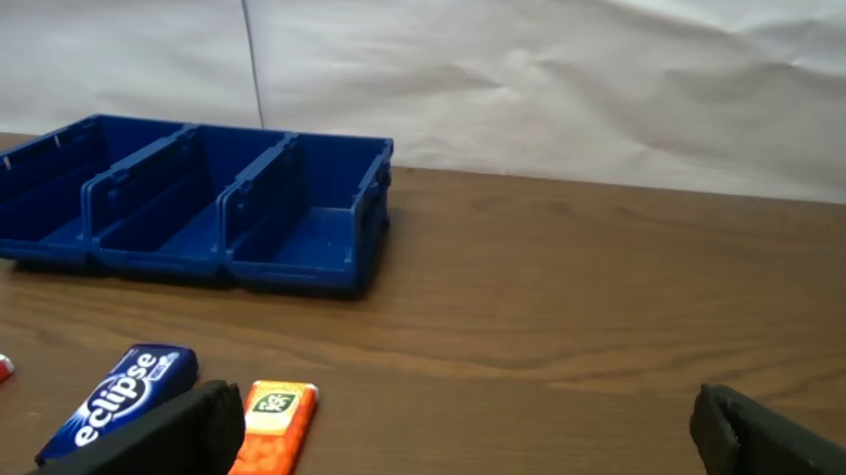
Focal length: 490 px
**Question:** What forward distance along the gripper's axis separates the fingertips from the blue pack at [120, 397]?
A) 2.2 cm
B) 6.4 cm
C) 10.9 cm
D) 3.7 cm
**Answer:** C)

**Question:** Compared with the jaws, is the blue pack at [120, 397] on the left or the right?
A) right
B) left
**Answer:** B)

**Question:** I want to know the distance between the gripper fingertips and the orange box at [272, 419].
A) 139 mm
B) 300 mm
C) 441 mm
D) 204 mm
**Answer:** D)

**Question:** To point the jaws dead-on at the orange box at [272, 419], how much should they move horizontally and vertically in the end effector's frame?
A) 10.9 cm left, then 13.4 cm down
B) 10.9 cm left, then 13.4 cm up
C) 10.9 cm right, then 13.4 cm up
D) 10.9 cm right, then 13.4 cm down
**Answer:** A)

